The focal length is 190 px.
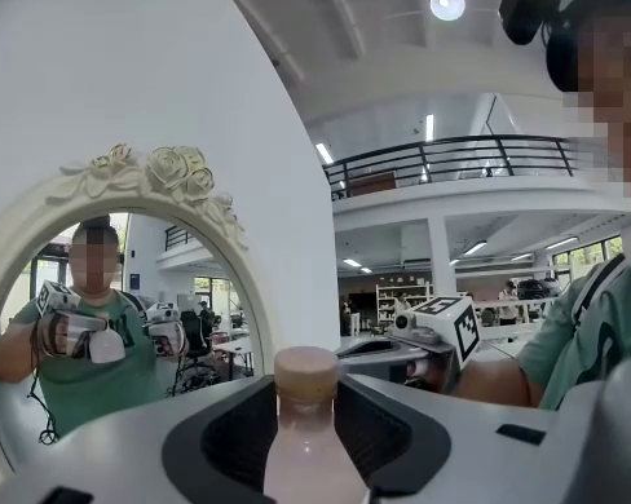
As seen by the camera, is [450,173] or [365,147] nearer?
[450,173]

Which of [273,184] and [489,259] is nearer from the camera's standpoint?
[273,184]

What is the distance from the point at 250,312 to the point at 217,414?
34.7 centimetres

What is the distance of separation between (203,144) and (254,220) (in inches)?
6.60

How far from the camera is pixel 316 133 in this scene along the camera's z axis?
430.0cm

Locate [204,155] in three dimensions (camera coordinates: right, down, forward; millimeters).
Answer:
(-174, -159, 278)

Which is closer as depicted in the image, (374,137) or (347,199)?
(347,199)

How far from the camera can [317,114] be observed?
384.4 centimetres

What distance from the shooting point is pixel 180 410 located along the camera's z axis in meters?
0.05

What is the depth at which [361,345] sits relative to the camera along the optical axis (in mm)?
212

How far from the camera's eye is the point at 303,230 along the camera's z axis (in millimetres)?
657

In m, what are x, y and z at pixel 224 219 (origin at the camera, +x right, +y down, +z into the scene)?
(-0.148, -0.057, 0.304)

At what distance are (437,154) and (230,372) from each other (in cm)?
519.6

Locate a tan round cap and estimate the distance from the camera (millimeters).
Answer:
(307, 374), 89 millimeters

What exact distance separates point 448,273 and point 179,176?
278.3cm

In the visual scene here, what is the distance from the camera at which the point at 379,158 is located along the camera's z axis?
10.571 ft

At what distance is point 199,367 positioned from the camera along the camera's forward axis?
111.91 inches

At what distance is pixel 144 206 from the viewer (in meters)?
0.21
